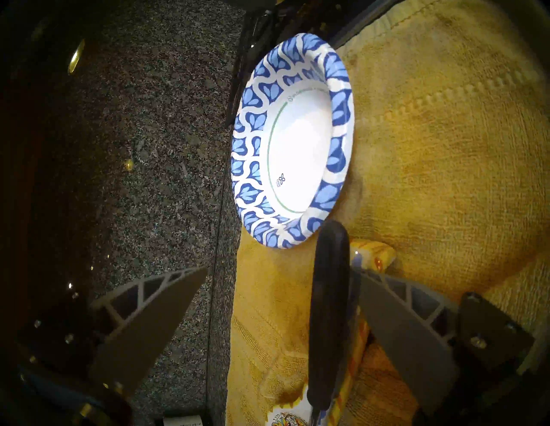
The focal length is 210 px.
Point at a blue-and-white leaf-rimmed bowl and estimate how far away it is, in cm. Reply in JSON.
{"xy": [293, 130], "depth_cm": 22.0}
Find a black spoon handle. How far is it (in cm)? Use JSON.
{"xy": [331, 270], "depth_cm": 9.8}
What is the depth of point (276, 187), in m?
0.24
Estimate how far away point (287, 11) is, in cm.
21.5
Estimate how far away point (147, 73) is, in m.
0.46
